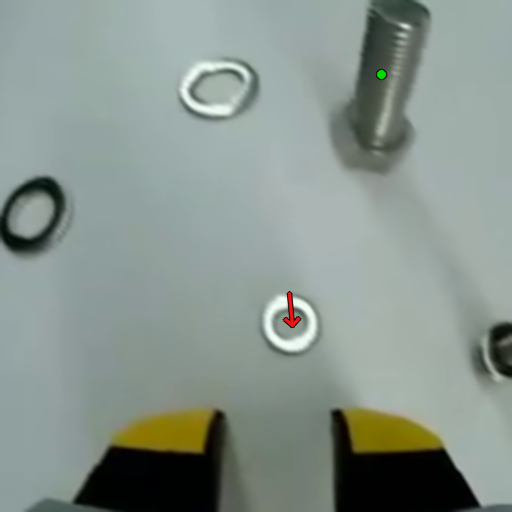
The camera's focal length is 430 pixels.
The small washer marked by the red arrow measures 19mm across.
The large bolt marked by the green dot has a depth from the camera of 124mm.
